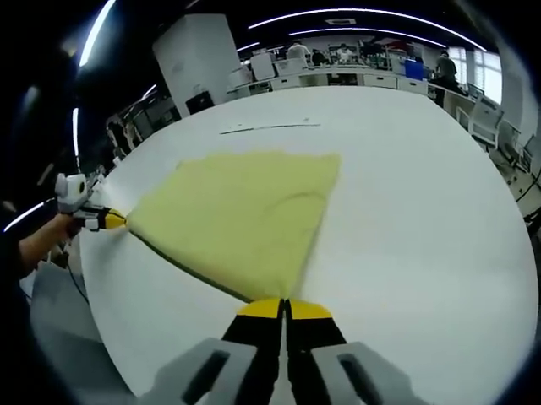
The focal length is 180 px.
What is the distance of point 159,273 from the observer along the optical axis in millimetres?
180

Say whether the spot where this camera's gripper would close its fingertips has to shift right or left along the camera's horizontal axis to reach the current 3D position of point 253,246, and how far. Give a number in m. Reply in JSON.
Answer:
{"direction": "left", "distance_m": 0.035}

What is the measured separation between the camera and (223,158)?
0.305m

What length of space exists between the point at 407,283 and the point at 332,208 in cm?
11.0

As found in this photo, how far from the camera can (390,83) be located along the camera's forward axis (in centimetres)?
128.8

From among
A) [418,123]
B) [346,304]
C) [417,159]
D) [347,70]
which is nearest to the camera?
[346,304]

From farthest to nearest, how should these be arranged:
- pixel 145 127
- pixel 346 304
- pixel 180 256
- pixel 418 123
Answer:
pixel 145 127 > pixel 418 123 > pixel 180 256 > pixel 346 304

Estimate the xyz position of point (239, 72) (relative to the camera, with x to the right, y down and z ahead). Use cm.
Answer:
(-56.1, -200.2, 182.4)

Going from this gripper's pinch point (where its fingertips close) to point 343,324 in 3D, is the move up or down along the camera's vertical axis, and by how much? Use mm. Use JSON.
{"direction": "down", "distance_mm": 26}

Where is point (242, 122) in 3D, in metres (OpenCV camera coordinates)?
(-0.120, -0.297, 0.501)

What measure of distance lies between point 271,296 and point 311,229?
7.1 centimetres

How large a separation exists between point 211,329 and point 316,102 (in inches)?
25.09

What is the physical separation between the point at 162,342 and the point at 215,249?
0.123m

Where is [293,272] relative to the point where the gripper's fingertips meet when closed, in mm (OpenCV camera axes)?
(0, -10, 8)

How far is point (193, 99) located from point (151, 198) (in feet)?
8.875

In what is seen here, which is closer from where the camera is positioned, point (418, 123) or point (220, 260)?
point (220, 260)

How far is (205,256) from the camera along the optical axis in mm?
162

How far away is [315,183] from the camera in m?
0.198

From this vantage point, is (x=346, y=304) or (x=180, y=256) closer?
(x=346, y=304)

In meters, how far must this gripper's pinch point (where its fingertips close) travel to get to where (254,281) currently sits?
0.033

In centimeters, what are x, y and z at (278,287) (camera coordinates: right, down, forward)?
(-0.1, 5.4, 12.8)

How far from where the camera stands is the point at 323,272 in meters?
0.143

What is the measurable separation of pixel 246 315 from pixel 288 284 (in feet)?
0.165

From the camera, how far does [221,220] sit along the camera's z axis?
0.191 m

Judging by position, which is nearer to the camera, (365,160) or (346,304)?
(346,304)

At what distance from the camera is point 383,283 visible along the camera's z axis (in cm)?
12.2

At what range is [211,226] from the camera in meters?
0.189
